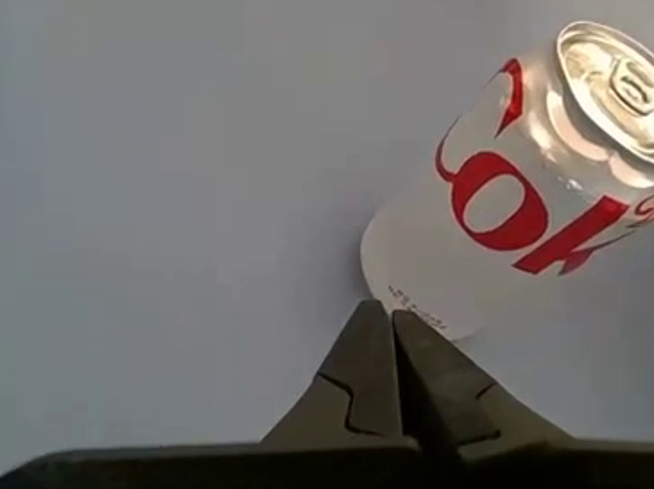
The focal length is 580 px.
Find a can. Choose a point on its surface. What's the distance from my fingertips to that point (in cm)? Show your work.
Where the fingertips would meet: pixel (396, 335), depth ≈ 10.9 cm
Can: pixel (572, 151), depth ≈ 15.9 cm
Ahead = object depth − fingertip depth = 15.9 − 10.9 = 5.0 cm
Right of the fingertips ≈ 5.3 cm
Down from the fingertips ≈ -4.2 cm
Distance = √(ahead² + right² + down²) = √(5.0² + 5.3² + (-4.2)²) = 8.4 cm
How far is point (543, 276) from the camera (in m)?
0.193
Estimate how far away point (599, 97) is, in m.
0.162
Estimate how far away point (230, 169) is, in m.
0.248
